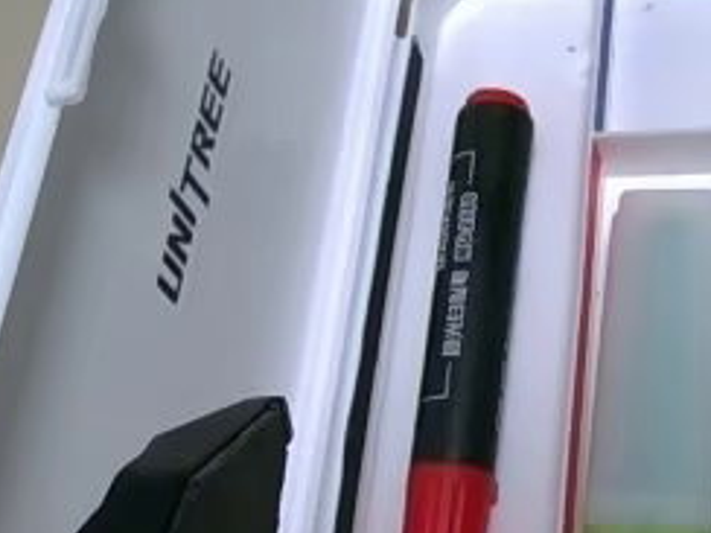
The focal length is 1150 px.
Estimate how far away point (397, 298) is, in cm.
26.0
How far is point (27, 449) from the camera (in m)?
0.172
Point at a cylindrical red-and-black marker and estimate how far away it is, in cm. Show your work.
Position in the image: (482, 222)
Edge pixels: (426, 358), (501, 367)
Apparent size = √((501 - 426)² + (367 - 358)²) = 76 px
True size ≈ 1.6 cm
Distance from the camera = focal length · true size / apparent size = 1150 · 1.6 / 76 = 24.2 cm
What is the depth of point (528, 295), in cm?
25.7
